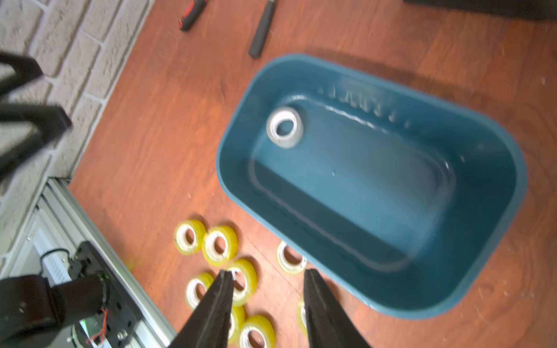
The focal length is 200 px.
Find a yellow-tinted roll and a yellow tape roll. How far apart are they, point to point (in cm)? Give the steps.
Yellow-tinted roll: pixel (242, 266), depth ≈ 25.4 cm
Yellow tape roll: pixel (217, 260), depth ≈ 26.7 cm
Difference across the image ≈ 3.6 cm
Depth difference = 26.7 − 25.4 = 1.3 cm
Straight-line distance = √(difference across the image² + depth difference²) = √(3.6² + 1.3²) = 3.8 cm
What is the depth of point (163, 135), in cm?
35.2
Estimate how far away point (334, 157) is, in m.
0.241
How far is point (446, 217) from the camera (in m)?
0.190
